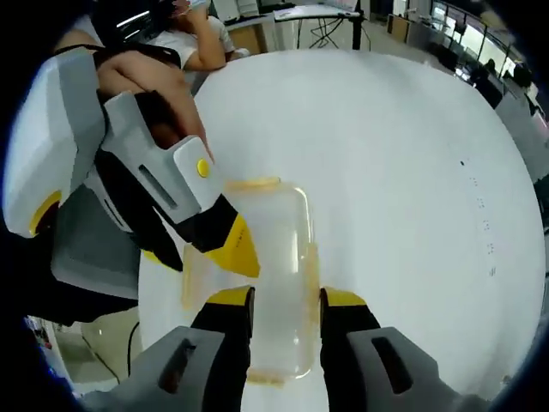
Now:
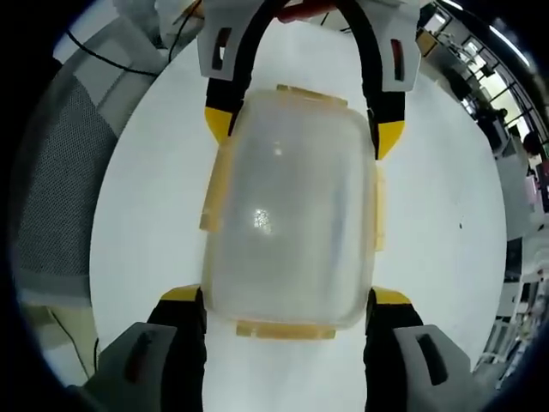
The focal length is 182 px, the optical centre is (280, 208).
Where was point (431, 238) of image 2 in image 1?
[431, 175]
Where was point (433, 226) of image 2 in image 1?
[430, 166]
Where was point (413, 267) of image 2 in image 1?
[420, 201]
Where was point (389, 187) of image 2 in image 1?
[372, 144]
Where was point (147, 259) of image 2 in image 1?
hidden
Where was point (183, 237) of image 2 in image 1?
hidden
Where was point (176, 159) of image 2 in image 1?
hidden
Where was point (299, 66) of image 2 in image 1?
[284, 86]
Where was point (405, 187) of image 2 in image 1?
[388, 141]
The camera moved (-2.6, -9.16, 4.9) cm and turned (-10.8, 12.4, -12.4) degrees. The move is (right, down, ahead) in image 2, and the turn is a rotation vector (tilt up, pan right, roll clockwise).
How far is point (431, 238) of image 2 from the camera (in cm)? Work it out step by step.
Same point in image 1: (431, 175)
Lens distortion: too large to triangulate
Depth ≈ 20.0 cm
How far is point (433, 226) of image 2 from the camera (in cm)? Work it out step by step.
Same point in image 1: (430, 166)
Lens distortion: too large to triangulate
Depth ≈ 20.4 cm
